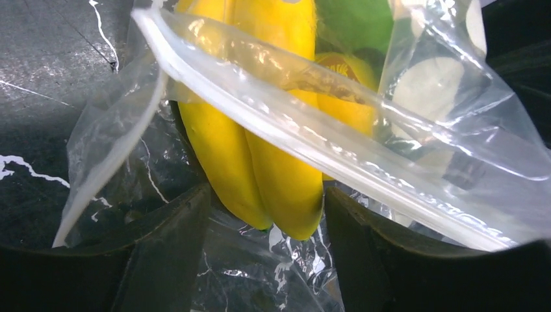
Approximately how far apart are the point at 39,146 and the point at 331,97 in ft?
0.416

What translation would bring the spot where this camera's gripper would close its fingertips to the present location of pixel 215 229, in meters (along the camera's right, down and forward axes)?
(-0.032, 0.027, 0.027)

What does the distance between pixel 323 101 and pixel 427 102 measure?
0.192 ft

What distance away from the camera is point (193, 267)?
120mm

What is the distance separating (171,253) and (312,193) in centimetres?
6.7

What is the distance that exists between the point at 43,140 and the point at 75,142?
0.037 ft

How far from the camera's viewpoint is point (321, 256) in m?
0.244

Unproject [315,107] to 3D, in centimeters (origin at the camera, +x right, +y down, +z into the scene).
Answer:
(1.9, -2.2, 11.9)

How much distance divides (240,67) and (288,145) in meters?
0.035

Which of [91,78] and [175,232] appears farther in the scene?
[91,78]

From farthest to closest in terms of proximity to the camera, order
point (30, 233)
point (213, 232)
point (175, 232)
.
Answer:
1. point (213, 232)
2. point (30, 233)
3. point (175, 232)

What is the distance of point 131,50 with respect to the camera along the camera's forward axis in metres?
0.137

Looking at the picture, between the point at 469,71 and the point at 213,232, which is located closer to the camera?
the point at 469,71

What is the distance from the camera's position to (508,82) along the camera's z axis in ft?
0.410

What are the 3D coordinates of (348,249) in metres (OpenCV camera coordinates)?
(0.029, 0.034, 0.105)

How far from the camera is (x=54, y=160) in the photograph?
0.401ft

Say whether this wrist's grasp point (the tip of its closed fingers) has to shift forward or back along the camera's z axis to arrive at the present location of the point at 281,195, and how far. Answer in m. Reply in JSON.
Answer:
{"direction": "back", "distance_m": 0.019}

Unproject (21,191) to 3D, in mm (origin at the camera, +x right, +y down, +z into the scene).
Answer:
(-104, 14, 116)

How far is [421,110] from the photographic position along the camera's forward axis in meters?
0.140

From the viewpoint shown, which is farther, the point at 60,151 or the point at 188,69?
the point at 60,151

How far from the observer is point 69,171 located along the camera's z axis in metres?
0.126

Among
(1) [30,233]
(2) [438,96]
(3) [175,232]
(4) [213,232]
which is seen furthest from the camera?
(4) [213,232]

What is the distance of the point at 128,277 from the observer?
2.57 inches

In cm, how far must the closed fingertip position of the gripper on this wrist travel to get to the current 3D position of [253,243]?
6.3

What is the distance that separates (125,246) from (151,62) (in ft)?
0.321

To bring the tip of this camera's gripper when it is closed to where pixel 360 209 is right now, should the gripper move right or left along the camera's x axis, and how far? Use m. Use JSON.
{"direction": "right", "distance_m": 0.037}

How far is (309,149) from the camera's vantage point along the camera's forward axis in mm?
110
